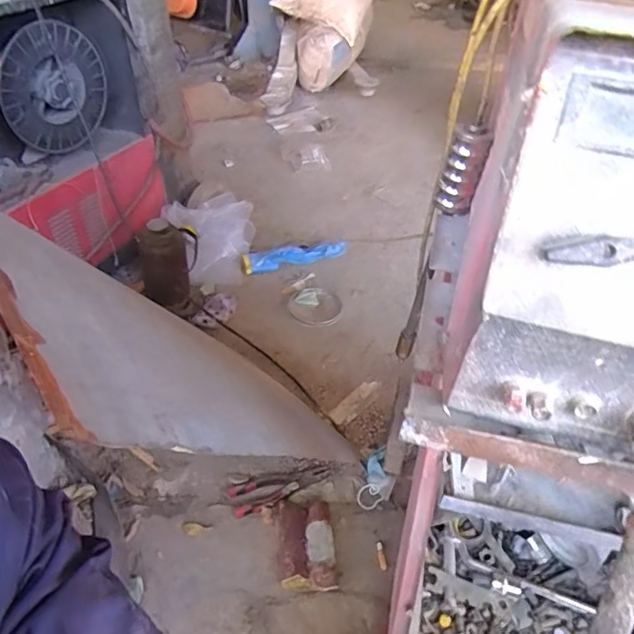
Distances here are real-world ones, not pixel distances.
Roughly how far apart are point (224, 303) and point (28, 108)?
626 millimetres

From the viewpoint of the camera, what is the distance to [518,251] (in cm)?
33.8

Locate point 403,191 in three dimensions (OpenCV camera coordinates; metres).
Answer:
(0.311, -0.454, 1.884)

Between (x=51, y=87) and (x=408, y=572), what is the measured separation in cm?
118.7

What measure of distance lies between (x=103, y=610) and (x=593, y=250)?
36.5 cm

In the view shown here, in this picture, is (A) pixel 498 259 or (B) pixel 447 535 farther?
(B) pixel 447 535

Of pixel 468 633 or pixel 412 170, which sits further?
pixel 412 170

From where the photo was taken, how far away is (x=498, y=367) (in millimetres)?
377

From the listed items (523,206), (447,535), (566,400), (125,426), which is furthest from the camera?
(447,535)

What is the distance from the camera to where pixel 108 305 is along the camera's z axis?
2.317 ft

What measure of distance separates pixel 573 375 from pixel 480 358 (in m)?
0.062

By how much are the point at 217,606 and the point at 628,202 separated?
2.748 ft

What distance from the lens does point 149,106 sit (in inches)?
54.11

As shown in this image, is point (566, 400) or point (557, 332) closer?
point (557, 332)

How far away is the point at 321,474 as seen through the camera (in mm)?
1050

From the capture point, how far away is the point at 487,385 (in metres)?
0.390

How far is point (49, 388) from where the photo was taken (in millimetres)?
452

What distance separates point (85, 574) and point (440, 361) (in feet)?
1.001

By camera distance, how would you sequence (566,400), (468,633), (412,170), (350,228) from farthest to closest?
1. (412,170)
2. (350,228)
3. (468,633)
4. (566,400)

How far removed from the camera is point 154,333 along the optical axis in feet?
2.418

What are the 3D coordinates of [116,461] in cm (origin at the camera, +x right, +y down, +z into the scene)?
(-40.2, 28.7, 107.0)

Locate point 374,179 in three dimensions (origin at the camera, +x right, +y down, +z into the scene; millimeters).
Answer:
(218, -522, 1971)

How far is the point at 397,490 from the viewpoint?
1.013 meters
